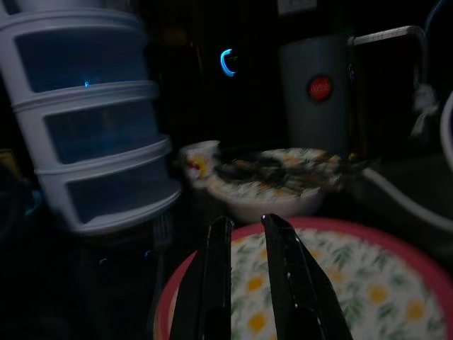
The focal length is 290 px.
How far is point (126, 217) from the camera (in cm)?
43.9
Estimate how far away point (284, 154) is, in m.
0.463
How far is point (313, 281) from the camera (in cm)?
7.3
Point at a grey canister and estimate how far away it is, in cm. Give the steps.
Pixel: (317, 96)
Endpoints: (284, 96), (347, 95)
Size in pixels = sqrt((347 - 284)^2 + (96 - 95)^2) = 63 px
Physical size ≈ 10.9 cm
Distance from the camera = focal length * physical size / size in pixels = 290 * 10.9 / 63 = 50.2 cm
